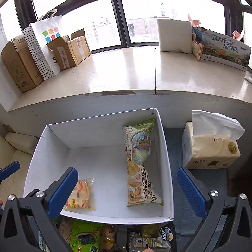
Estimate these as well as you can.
The long chip bag at (142, 165) to the open box at (97, 136), how far? Report lengths in cm.
The Euclidean distance from the long chip bag at (142, 165) to the open box at (97, 136) measures 14 cm.
Point (198, 196) and point (26, 111): distance? Report lengths in cm.
Measured in 3D, the distance from point (198, 196) to point (26, 111) is 68 cm.
Which is at a greater distance from the camera, the long chip bag at (142, 165) or the open box at (97, 136)?
Depth comparison of the long chip bag at (142, 165) and the open box at (97, 136): the farther is the open box.
Please compare point (95, 73) and point (50, 127) and say which is nearer to the camera.
Measured from the camera, the closer of point (95, 73) and point (50, 127) is point (50, 127).
Report the point-to-point distance between point (224, 97) and point (95, 73). Report lengths in cm.
Measured point to point, point (224, 97) and point (95, 73) are 42 cm apart.
delta depth point (26, 111) vs point (180, 158)? Report lengths in cm.
Behind point (180, 158), at a greater camera distance, sits point (26, 111), by 17 cm.
What distance separates point (224, 97) from the camera? Report lengths in cm.
Point (224, 97) sits 22 cm from the camera.
So how far away from us is point (120, 135) in this picture? Report lengths in cm.
The depth of point (120, 135) is 30 cm.
